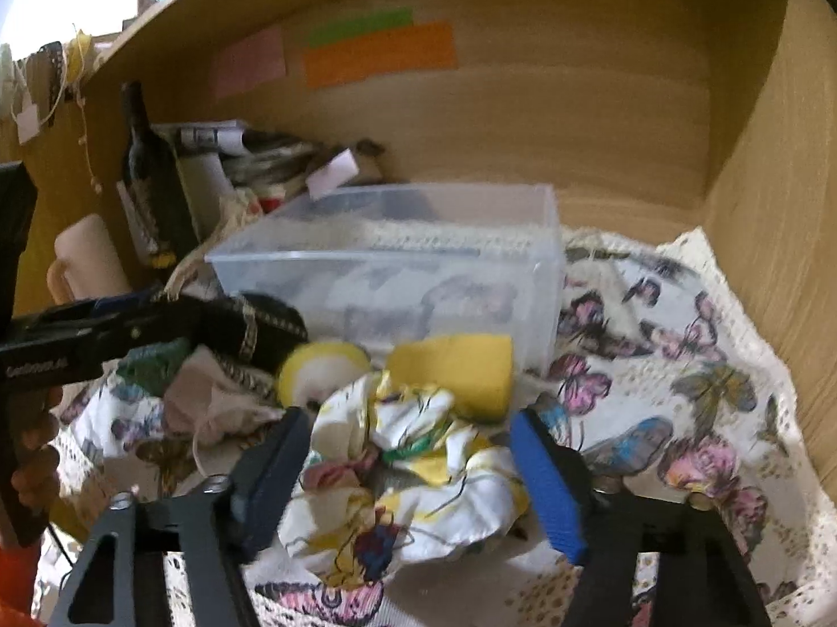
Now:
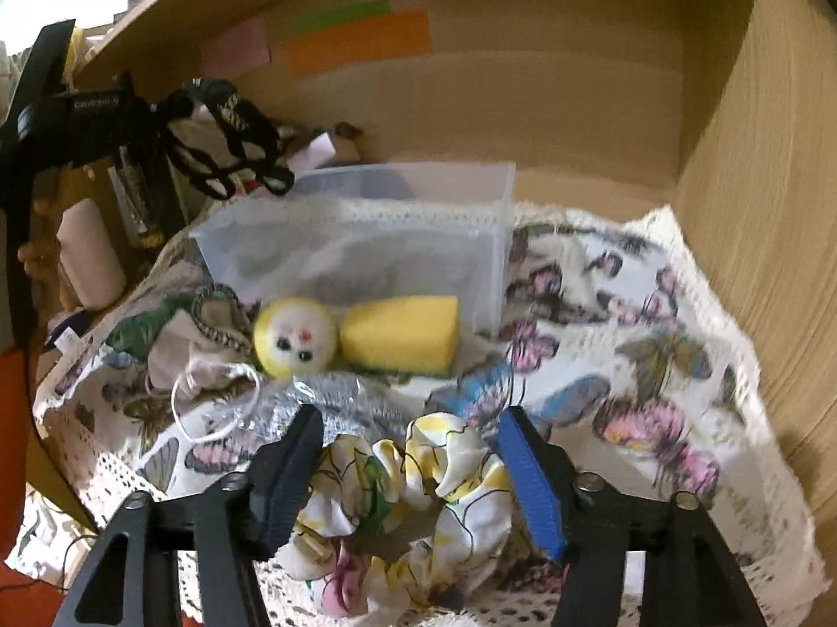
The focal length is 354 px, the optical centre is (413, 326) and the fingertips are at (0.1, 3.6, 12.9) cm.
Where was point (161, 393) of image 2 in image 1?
[178, 435]
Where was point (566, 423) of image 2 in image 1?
[636, 472]
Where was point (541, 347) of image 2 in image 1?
[594, 386]
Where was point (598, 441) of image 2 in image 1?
[659, 484]
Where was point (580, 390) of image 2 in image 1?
[646, 436]
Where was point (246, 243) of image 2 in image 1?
[264, 266]
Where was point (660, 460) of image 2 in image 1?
[717, 499]
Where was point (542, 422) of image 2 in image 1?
[611, 472]
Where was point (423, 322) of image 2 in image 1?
[475, 363]
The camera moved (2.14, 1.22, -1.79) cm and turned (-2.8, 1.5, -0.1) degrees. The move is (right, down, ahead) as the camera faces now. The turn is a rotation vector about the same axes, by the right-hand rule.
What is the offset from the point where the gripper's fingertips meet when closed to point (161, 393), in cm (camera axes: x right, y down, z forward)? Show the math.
Match in image 1: (178, 435)
Lens distortion: too large to triangulate
Depth ~ 18.7 cm
Right of the camera ~ -16.7 cm
Down from the camera ~ 4.4 cm
From the fingertips = (right, down, depth) - fingertips = (-16.7, 4.4, 18.7) - (0.1, 3.6, 12.9) = (-16.8, 0.8, 5.8) cm
Between the fingers? no
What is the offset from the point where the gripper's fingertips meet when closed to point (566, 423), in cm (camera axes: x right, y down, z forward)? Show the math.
Match in image 1: (636, 472)
Lens distortion: too large to triangulate
Depth ~ 13.7 cm
Right of the camera ~ 6.6 cm
Down from the camera ~ 4.2 cm
From the fingertips = (right, down, depth) - fingertips = (6.6, 4.2, 13.7) - (0.1, 3.6, 12.9) = (6.5, 0.6, 0.8) cm
Between the fingers? no
